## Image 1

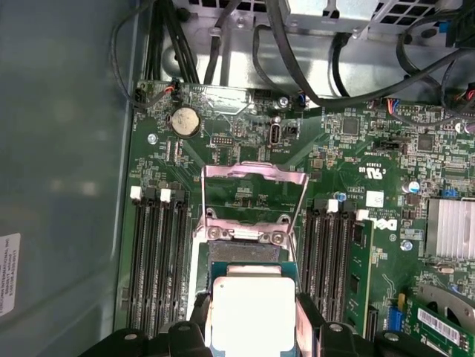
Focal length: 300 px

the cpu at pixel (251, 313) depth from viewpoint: 5.9 inches
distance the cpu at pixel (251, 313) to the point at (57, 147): 4.8 inches
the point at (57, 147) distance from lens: 5.0 inches
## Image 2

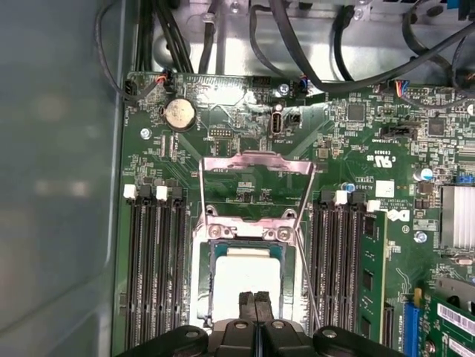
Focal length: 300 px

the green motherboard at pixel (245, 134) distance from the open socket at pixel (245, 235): 2.7 inches
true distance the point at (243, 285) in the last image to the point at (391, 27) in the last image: 8.7 inches
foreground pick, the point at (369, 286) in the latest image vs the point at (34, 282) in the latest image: The point at (34, 282) in the latest image
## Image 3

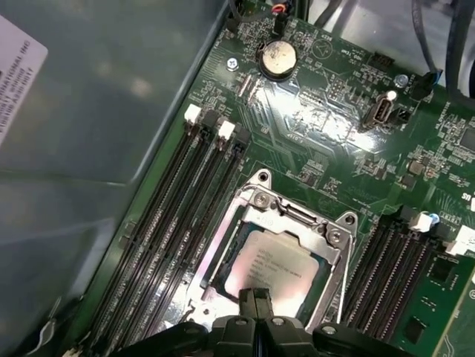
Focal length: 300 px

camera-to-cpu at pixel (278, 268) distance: 6.4 inches
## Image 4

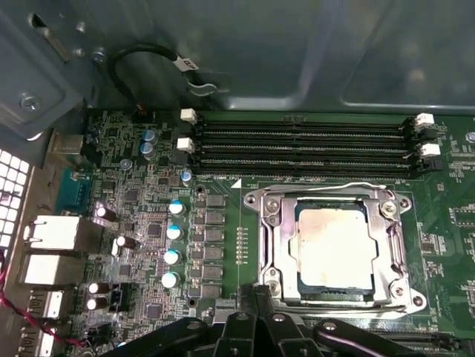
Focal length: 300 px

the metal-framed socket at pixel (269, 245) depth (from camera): 6.7 inches
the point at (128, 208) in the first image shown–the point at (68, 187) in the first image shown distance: 2.9 inches
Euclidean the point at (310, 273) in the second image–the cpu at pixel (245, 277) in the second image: 1.8 inches
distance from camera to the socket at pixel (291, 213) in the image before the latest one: 6.6 inches
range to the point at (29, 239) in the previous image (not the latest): 4.1 inches
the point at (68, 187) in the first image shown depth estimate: 5.6 inches
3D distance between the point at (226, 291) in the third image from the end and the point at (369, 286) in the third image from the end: 3.6 inches
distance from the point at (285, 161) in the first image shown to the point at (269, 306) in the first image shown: 4.2 inches
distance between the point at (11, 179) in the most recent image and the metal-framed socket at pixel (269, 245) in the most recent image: 5.4 inches
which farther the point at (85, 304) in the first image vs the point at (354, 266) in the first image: The point at (354, 266) in the first image
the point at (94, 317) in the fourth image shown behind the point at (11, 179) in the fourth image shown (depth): 0.9 inches
